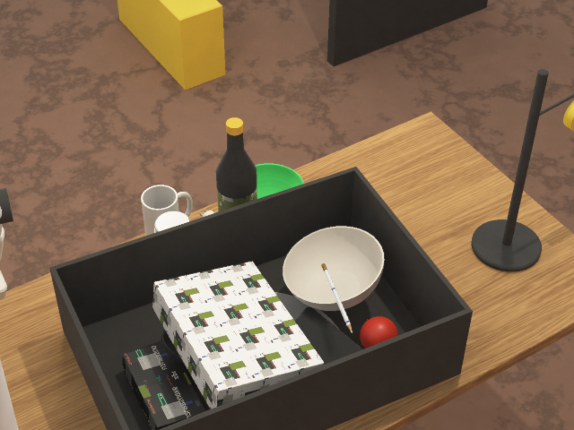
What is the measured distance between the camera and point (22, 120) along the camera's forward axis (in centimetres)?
340.3

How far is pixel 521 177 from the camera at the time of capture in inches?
77.77

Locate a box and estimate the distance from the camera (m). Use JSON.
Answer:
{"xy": [231, 331], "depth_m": 1.764}

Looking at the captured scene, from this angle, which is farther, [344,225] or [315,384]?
[344,225]

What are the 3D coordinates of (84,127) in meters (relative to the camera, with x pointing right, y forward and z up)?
(-0.637, 3.380, 0.275)

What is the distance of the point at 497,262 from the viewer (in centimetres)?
207.0

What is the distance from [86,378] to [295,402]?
0.384 m

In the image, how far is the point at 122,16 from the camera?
3766 millimetres

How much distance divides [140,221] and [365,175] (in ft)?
3.301

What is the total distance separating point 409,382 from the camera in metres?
1.834

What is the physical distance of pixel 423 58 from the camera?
3.651m

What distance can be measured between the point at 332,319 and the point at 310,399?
0.277 m

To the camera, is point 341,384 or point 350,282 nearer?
point 341,384

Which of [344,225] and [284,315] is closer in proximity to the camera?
[284,315]

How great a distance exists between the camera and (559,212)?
3.115m

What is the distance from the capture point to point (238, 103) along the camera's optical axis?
347.1 centimetres

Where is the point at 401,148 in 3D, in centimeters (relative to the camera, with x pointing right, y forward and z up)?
(24.8, 233.1, 14.5)

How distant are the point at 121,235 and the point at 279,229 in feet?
3.615
